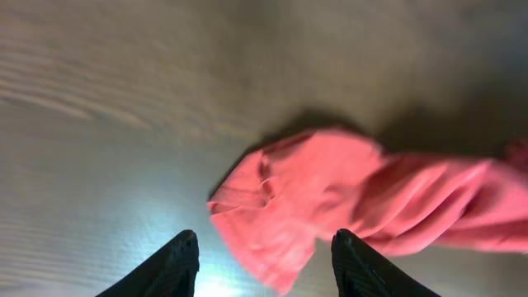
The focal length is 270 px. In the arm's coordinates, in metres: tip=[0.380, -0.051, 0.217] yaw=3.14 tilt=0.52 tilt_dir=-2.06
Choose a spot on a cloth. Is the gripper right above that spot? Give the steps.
Cloth: at (319, 184)
Where the gripper would land: (215, 176)
Offset right in the picture ≈ 0.119 m
Offset up in the picture ≈ -0.009 m
Picture right, in the arm's axes = (cos(yaw), sin(yaw)) = (cos(3.14), sin(3.14)) = (-1.000, 0.002)
Picture up, in the arm's axes = (-sin(yaw), cos(yaw)) = (-0.002, -1.000)
Move = offset right · picture right + offset up · picture up = 0.119 · (-1.000, 0.002) + (-0.009) · (-0.002, -1.000) = (-0.119, 0.009) m
Goal = tip + move = (0.380, -0.051) + (-0.119, 0.009) = (0.261, -0.042) m
Distance to move = √((-0.119)² + 0.009²) = 0.119 m
Lined up (within 0.02 m)? 0.119 ≥ 0.02, so no
